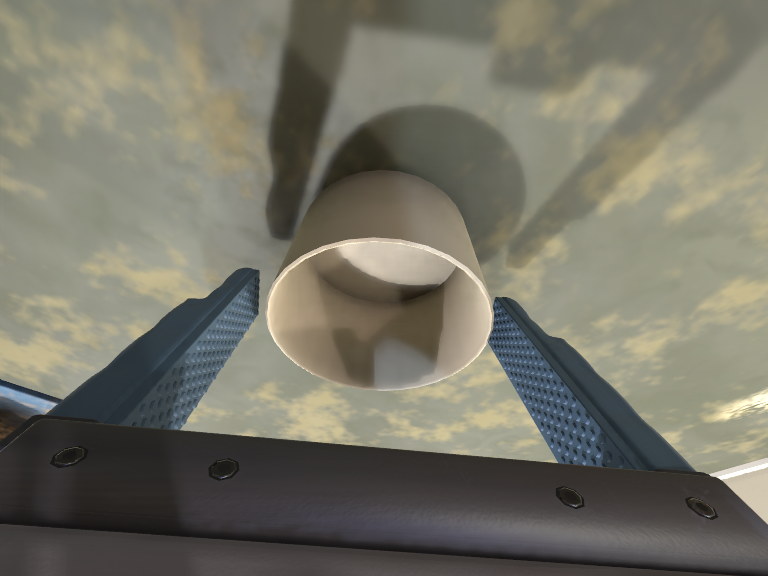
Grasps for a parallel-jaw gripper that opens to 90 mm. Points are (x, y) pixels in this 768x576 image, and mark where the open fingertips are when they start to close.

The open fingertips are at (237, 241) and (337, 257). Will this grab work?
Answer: Yes

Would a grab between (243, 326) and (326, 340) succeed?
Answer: No

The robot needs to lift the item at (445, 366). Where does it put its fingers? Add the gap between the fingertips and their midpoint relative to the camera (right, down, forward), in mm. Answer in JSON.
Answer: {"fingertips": [[233, 245], [339, 275]], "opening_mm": 51, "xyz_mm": [-46, -13, 196]}

